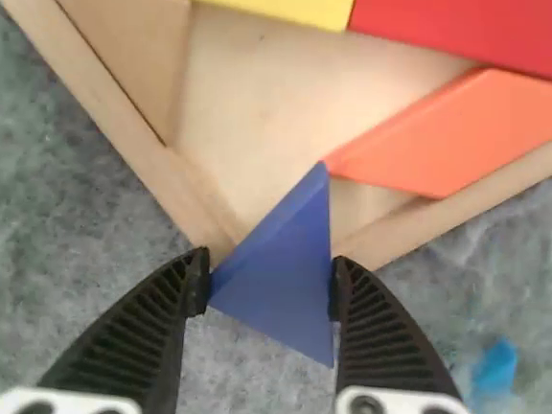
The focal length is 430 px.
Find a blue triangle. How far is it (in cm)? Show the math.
Pixel: (287, 252)
Edges: (217, 267), (331, 264)
Size in the image = √((331 - 217)² + (267 - 264)²) = 114 px
True size ≈ 3.1 cm
Distance = focal length × true size / size in the image = 430 × 3.1 / 114 = 11.7 cm
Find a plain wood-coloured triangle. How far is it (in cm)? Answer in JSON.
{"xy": [125, 32], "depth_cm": 9.9}
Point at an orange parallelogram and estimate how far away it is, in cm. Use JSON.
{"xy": [441, 146], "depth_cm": 11.0}
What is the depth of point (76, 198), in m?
0.122
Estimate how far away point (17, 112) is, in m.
0.113
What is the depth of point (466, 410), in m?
0.073
